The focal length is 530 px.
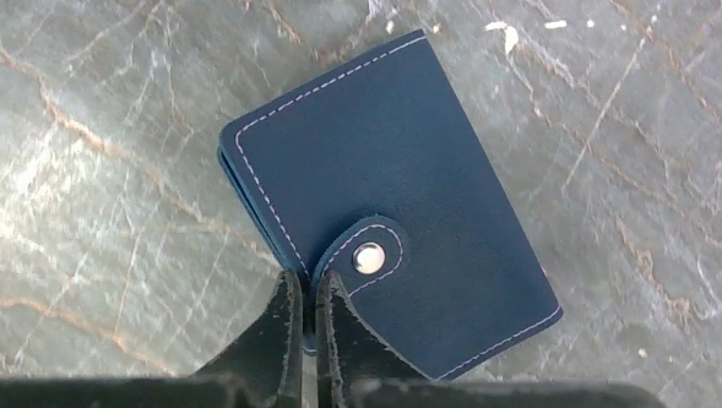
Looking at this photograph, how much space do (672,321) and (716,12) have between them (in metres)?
0.113

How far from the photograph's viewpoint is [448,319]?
0.541 feet

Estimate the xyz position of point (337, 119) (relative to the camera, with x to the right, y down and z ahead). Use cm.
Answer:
(-0.7, -2.4, 15.1)

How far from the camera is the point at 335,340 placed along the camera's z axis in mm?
94

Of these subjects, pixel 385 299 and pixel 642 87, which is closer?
pixel 385 299

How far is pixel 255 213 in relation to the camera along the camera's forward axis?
0.146m

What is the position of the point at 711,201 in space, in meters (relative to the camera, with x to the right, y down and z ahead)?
(0.127, -0.001, 0.204)

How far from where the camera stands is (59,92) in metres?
0.155

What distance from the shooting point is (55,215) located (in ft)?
0.507

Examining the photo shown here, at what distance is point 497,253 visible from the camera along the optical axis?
16.9cm

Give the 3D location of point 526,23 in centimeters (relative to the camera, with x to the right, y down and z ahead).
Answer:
(5.6, -6.1, 18.7)

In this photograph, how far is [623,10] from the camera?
195mm

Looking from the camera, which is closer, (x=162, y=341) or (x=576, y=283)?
(x=162, y=341)

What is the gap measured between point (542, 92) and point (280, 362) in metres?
0.144

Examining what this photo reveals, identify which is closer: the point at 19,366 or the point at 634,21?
the point at 19,366

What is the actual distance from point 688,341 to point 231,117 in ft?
0.599

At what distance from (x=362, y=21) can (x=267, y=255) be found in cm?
8.2

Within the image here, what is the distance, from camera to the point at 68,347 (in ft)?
0.510

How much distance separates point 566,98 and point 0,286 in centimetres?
19.5

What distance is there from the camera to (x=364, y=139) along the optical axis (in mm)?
154

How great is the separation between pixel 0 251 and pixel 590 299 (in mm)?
196
